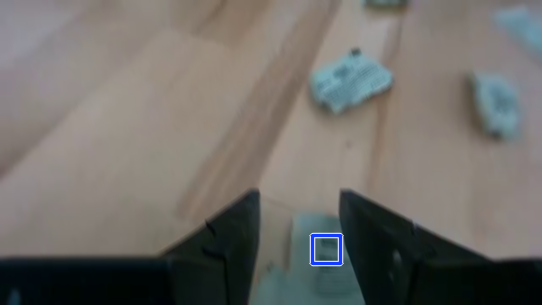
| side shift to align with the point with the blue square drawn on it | right: 0.010 m |
